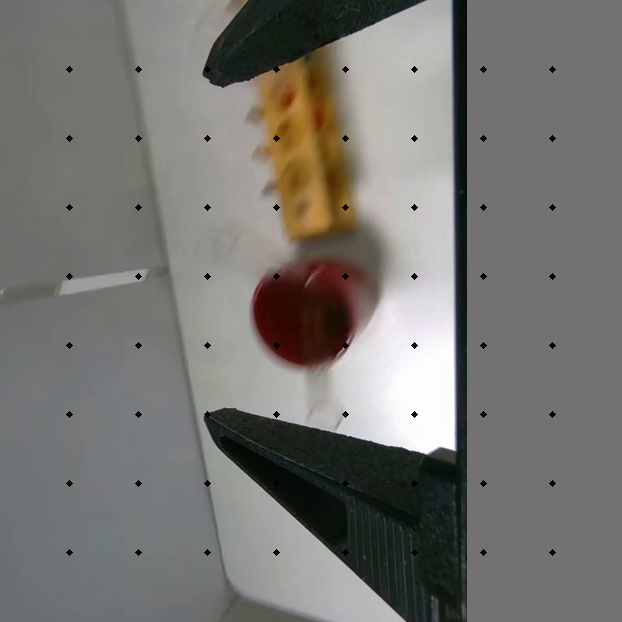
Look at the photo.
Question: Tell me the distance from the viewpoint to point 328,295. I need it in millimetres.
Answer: 388

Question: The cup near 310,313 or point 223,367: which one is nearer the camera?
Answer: cup near 310,313

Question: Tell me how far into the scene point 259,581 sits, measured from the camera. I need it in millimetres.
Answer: 512

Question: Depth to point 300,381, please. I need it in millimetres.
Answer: 431

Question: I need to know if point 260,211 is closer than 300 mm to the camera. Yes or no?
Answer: No.

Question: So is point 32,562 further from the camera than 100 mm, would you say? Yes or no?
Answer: Yes.

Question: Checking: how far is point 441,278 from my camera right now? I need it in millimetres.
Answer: 341

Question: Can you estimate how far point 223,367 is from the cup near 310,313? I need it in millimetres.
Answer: 143

